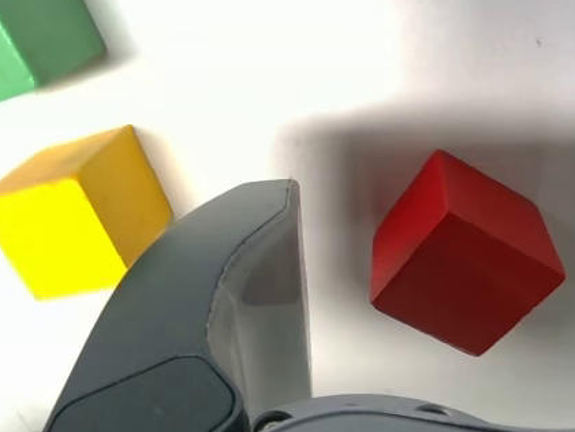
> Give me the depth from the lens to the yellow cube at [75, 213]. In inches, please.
approximately 6.2 inches
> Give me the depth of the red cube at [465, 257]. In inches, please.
approximately 5.8 inches
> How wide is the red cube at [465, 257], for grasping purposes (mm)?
approximately 56 millimetres
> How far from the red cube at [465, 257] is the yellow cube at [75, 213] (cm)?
approximately 11.4 centimetres
